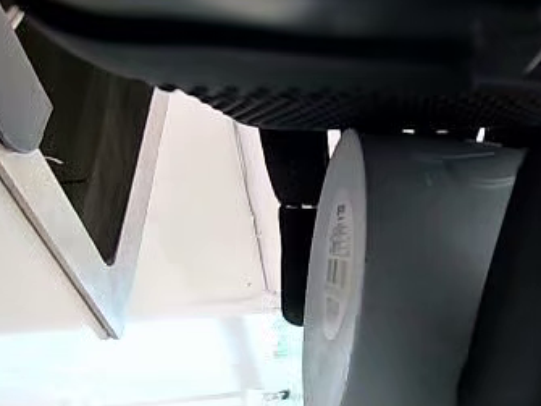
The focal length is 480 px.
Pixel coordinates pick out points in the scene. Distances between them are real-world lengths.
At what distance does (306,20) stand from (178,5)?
12 mm

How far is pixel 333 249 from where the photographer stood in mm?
89

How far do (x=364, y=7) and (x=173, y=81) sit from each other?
29 mm

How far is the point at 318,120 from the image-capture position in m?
0.089

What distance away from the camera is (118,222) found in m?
0.277

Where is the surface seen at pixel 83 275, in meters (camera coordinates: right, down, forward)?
(-0.078, 0.032, 0.230)

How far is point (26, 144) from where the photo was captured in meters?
0.195

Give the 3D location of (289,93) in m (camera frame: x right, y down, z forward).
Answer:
(0.003, -0.015, 0.070)

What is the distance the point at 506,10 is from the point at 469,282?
0.128 feet

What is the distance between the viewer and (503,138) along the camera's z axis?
8.4 centimetres

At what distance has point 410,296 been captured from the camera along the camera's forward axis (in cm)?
6.8

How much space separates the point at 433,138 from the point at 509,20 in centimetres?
4.4

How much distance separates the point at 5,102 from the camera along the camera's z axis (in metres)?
0.185

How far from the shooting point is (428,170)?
0.077 m

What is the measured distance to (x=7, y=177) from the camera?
0.600 ft

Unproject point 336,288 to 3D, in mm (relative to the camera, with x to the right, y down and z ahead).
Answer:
(11, 15, 83)

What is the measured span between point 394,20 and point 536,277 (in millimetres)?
30

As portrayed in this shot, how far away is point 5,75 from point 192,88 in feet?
0.467
